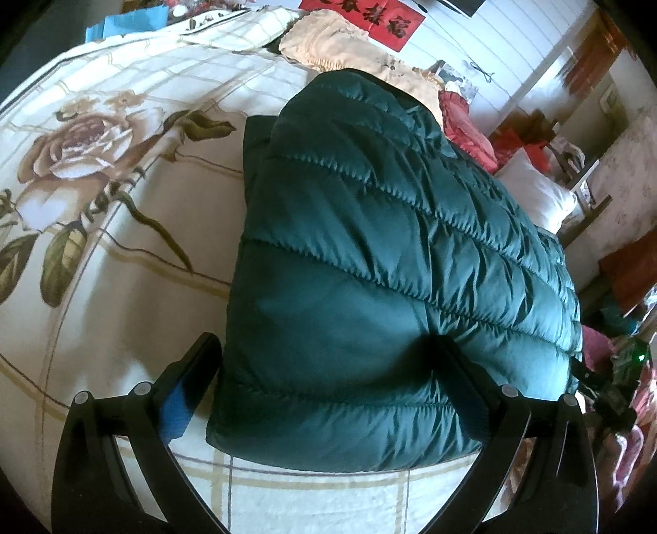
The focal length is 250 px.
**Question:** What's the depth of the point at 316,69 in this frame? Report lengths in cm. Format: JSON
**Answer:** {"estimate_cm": 60.5}

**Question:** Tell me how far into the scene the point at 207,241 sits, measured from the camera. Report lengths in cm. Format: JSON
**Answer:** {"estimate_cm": 14.1}

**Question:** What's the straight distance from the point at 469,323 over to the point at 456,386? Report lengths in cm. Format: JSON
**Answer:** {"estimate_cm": 3.7}

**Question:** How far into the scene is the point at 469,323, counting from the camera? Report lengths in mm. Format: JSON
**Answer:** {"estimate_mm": 104}

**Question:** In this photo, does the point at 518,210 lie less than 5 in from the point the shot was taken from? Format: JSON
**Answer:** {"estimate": false}

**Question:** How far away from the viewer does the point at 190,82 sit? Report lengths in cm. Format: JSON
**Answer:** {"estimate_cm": 23.2}

